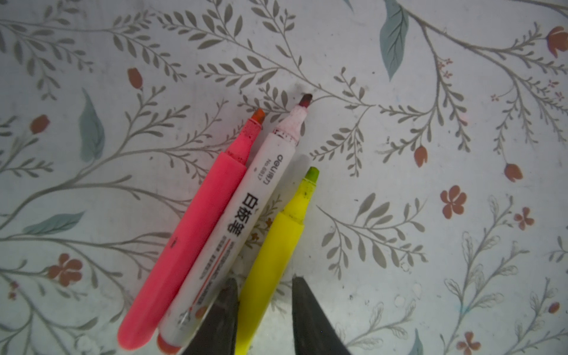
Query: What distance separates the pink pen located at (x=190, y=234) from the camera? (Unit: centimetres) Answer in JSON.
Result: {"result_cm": 9.0}
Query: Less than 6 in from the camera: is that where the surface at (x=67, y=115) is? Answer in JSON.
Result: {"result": true}
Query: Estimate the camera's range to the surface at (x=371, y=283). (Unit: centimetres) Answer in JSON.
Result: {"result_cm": 11.0}
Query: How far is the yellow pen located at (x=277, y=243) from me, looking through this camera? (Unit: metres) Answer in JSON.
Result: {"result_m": 0.092}
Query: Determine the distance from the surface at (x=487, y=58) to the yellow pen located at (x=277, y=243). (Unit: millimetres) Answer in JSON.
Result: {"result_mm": 149}
